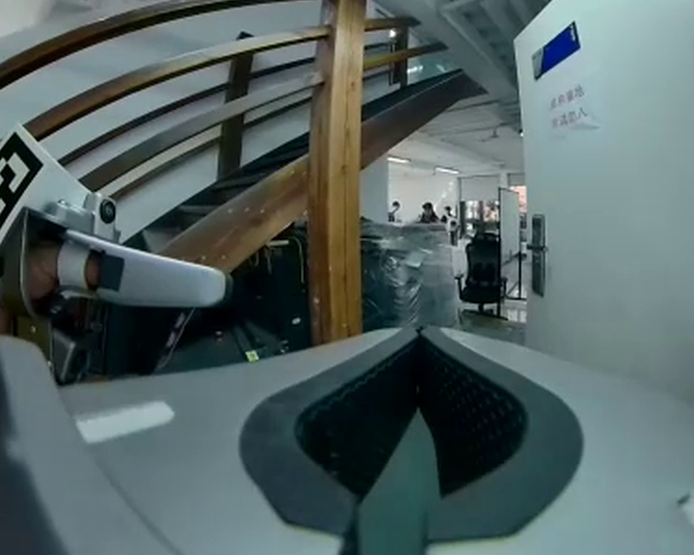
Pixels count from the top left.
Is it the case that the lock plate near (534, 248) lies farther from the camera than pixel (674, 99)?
yep
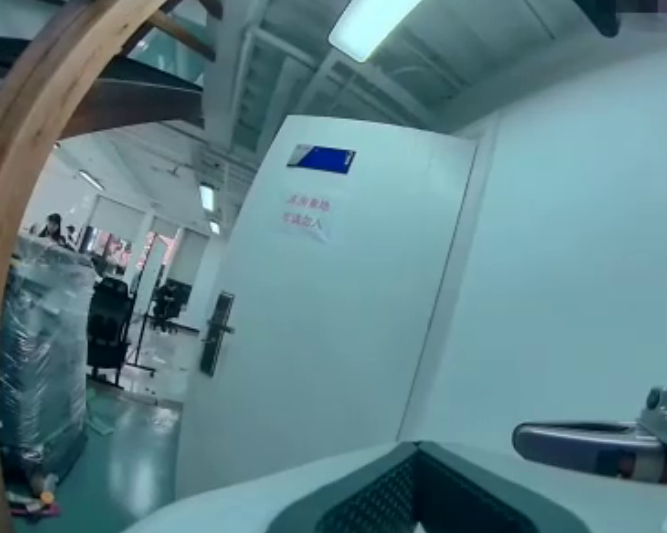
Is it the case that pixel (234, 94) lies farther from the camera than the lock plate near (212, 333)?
yep
